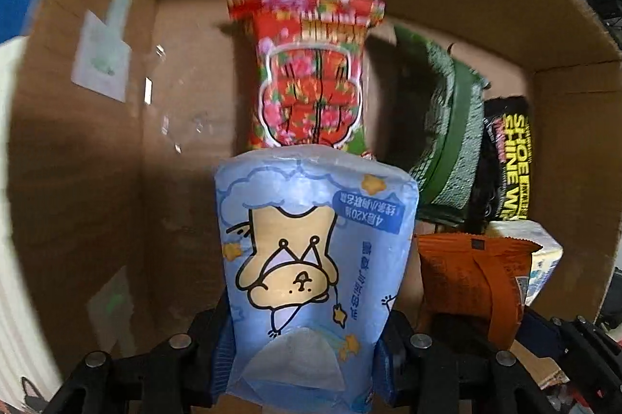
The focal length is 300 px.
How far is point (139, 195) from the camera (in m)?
0.15
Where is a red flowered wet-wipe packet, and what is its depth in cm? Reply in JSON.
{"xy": [310, 38], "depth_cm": 12.3}
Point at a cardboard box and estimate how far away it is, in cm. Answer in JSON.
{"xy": [104, 196], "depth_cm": 11.0}
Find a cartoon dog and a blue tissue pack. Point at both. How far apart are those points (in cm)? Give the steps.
Cartoon dog: pixel (289, 272), depth ≈ 8.5 cm
Blue tissue pack: pixel (315, 224), depth ≈ 8.2 cm
Difference across the image ≈ 1.6 cm
Depth difference = 8.5 - 8.2 = 0.3 cm
Distance = √(difference across the image² + depth difference²) = √(1.6² + 0.3²) = 1.6 cm
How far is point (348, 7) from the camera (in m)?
0.13
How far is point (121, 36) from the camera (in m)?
0.10
